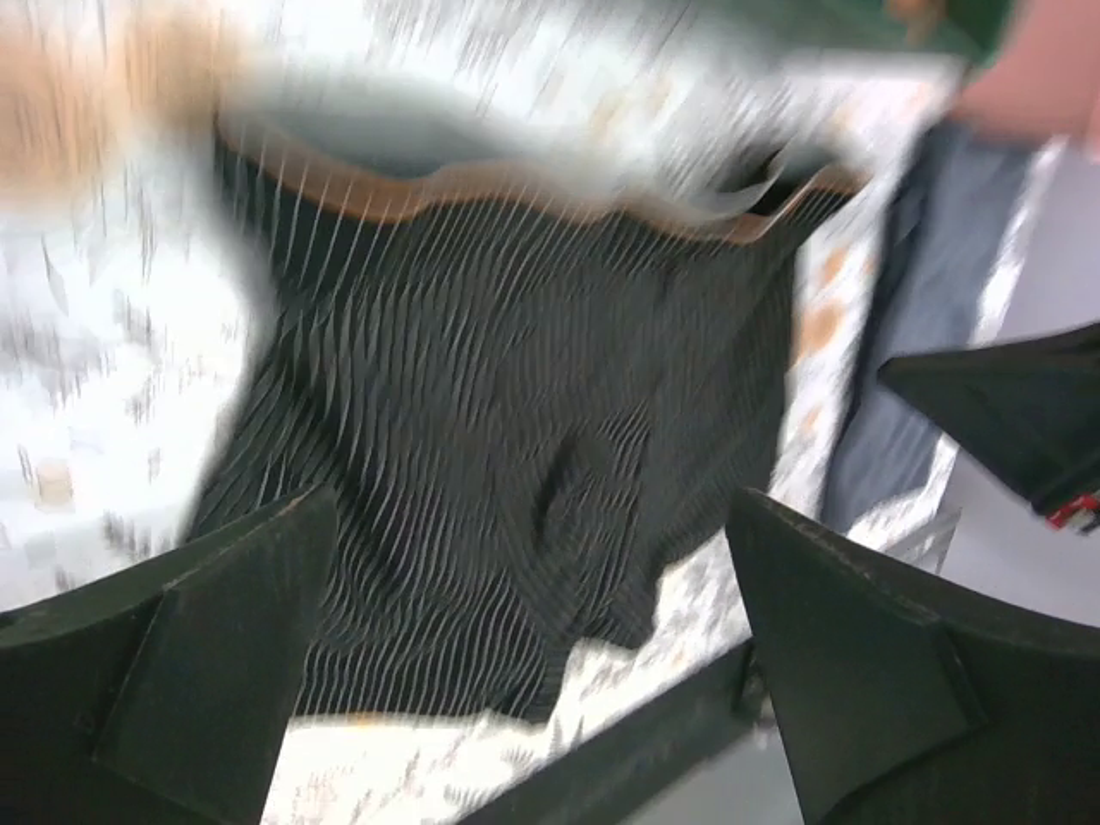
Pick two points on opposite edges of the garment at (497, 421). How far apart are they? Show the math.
True span ≈ 23.5 cm
Opposite edges: (453, 714), (537, 163)
Apparent span = √((537 − 453)² + (714 − 163)²) = 557 px
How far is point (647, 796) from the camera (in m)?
0.504
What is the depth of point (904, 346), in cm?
46.8
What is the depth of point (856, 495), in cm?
50.8
